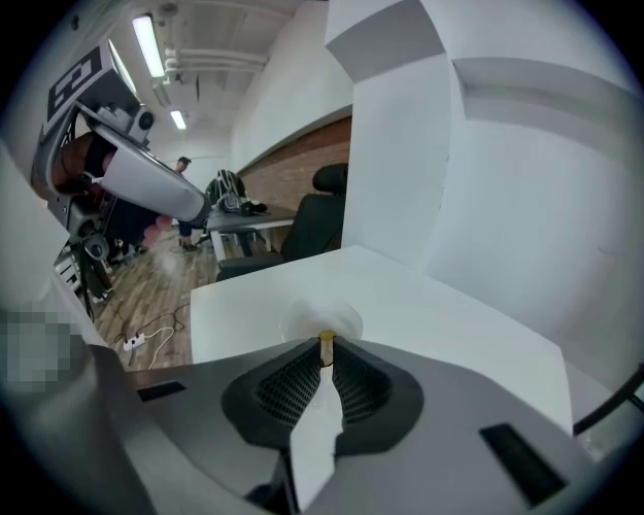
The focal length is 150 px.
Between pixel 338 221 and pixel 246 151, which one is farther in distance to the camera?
pixel 246 151

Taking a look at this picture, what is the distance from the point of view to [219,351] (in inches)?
7.72

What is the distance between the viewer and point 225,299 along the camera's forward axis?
0.302 metres

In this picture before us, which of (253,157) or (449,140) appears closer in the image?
(449,140)

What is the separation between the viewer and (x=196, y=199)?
0.100 meters

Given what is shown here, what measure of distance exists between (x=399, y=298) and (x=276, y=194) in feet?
5.575

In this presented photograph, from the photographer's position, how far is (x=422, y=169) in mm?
363

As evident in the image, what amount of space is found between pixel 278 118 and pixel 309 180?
0.663 metres

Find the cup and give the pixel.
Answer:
[329, 320]

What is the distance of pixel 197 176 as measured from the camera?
311.4cm

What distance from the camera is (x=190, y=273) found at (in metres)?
1.732

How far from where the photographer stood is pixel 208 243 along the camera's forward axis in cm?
261.5

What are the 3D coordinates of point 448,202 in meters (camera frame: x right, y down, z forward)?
(0.362, -0.159, 0.358)

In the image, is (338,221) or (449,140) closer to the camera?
(449,140)

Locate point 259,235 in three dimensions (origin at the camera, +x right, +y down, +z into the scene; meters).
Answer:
(-1.088, -0.383, 2.584)

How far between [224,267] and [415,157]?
674 millimetres

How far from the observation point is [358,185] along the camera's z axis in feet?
1.875

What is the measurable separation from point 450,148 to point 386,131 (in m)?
0.221
